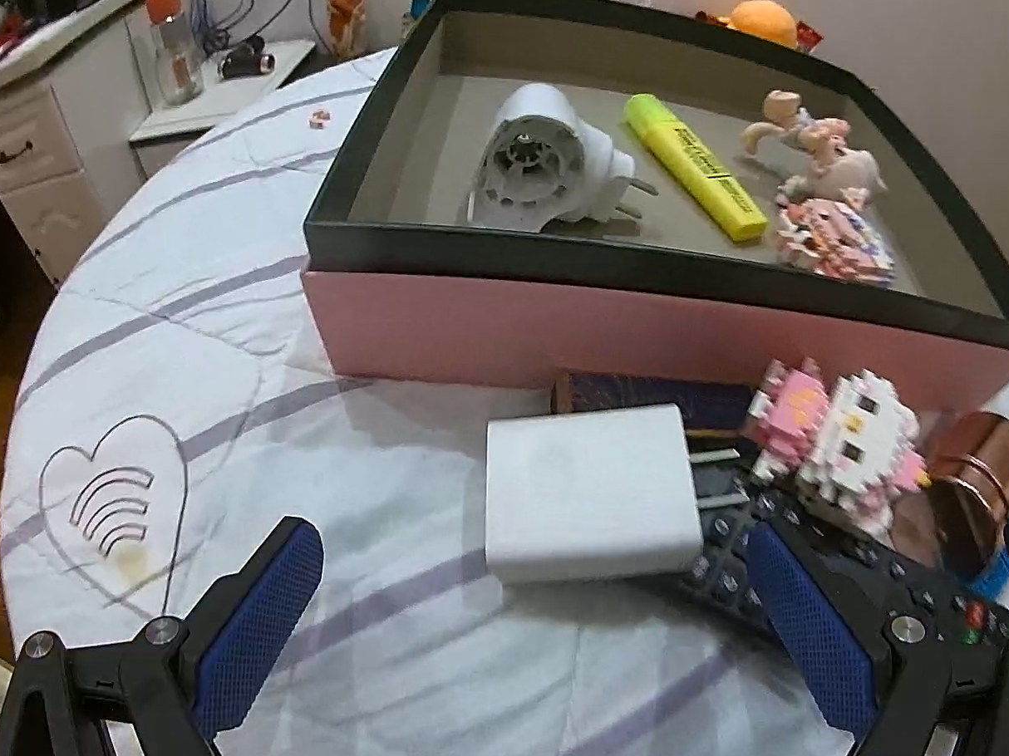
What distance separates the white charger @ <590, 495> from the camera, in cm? 11.4 cm
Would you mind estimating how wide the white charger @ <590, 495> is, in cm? 4.9 cm
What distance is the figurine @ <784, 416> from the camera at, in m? 0.127 m
